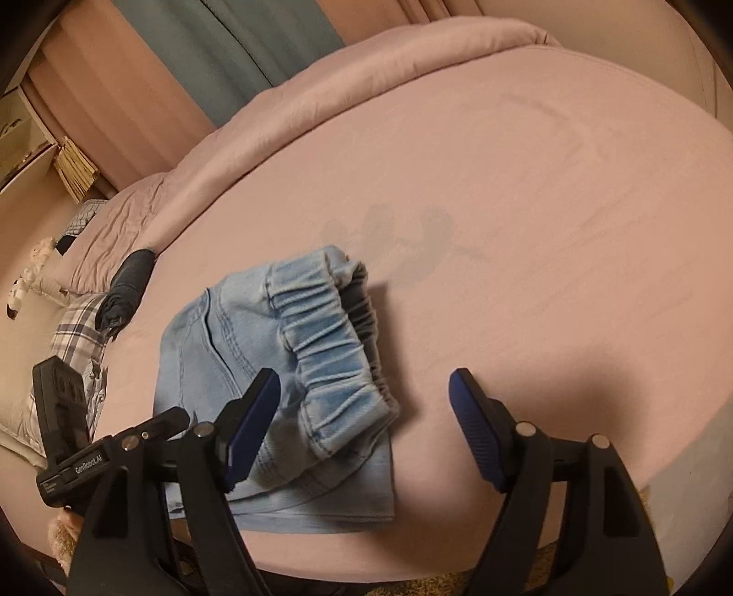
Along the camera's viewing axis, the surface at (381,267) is 0.201 meters out.
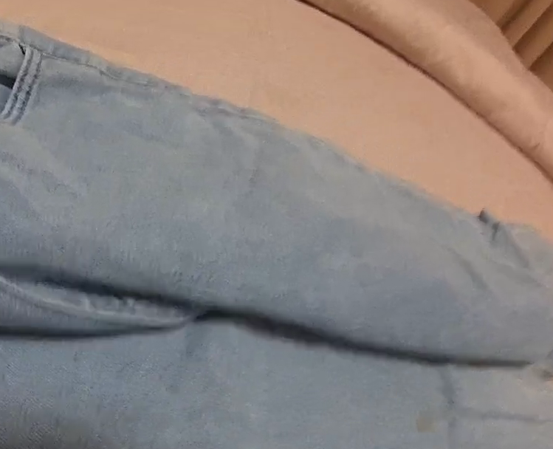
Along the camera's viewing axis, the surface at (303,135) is 0.291 meters out.
